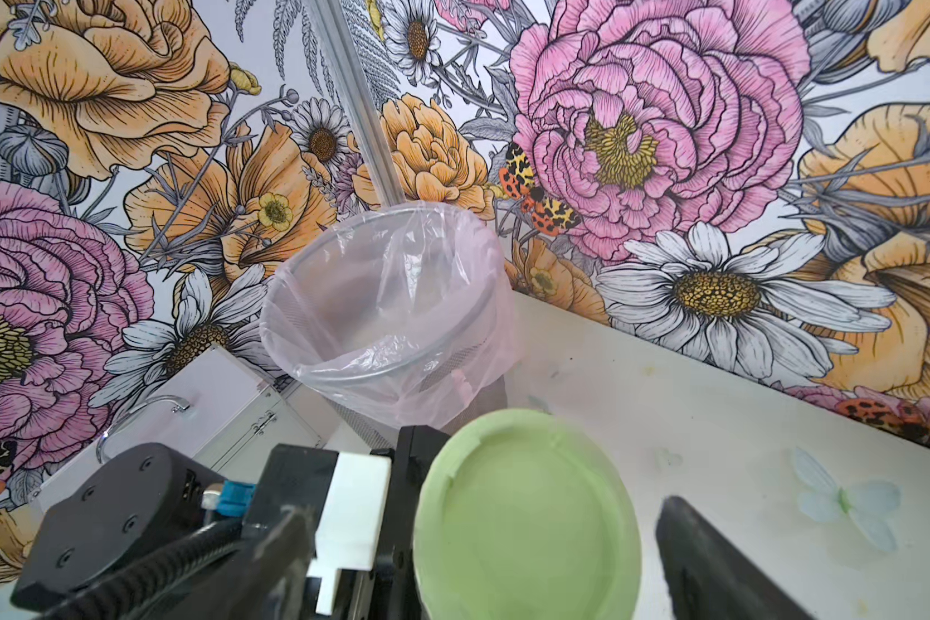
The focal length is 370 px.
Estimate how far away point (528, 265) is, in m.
0.710
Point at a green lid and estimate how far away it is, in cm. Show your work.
Location: (526, 534)
Edge pixels: (416, 514), (634, 514)
Size in pixels = 634 − 416 = 218 px
Physical size ≈ 7.6 cm
Depth = focal length × physical size ÷ size in pixels = 370 × 7.6 ÷ 218 = 12.9 cm
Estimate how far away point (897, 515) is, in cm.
42.5
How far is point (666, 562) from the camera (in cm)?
9.0
